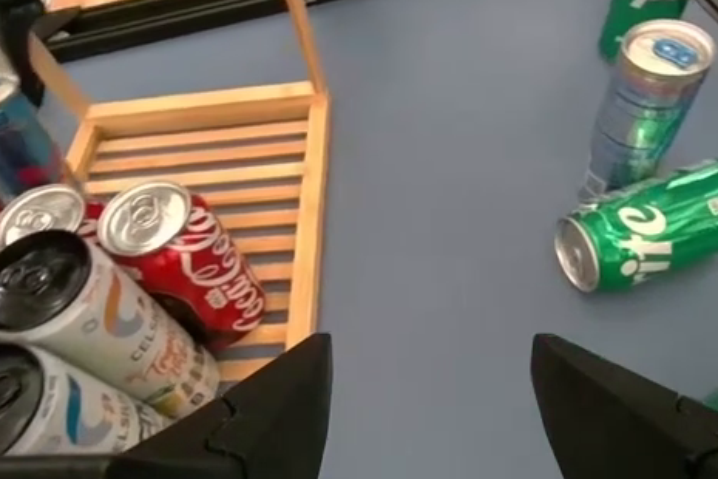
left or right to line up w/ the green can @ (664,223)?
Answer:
right
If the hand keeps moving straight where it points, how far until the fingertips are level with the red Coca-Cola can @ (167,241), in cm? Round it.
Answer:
17 cm
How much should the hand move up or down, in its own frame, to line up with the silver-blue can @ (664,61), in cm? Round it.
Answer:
7 cm up
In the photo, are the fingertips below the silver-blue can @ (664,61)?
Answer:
yes
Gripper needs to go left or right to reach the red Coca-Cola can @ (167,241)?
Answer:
left
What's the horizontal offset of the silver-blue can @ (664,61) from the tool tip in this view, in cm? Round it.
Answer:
15 cm right
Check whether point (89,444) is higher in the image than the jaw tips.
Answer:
no
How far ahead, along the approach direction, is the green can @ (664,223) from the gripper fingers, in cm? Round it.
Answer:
22 cm
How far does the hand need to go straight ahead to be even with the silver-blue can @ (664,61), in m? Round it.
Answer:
0.22 m
